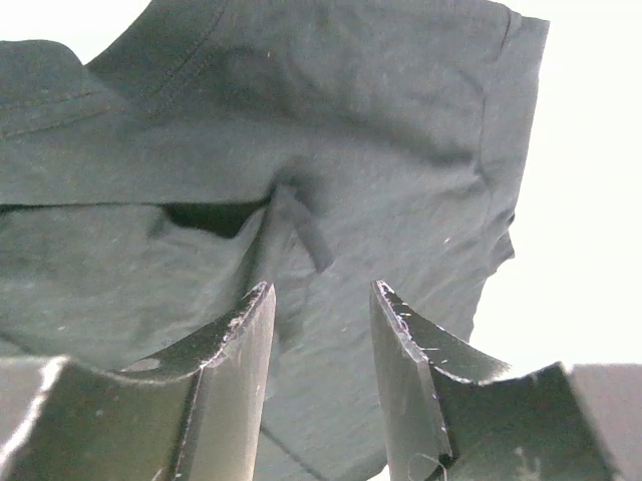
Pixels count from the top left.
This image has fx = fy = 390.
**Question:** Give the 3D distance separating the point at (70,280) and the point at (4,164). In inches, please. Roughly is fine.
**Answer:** 3 inches

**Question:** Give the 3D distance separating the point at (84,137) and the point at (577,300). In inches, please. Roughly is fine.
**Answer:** 25 inches

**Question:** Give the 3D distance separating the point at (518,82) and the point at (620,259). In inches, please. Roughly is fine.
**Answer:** 14 inches

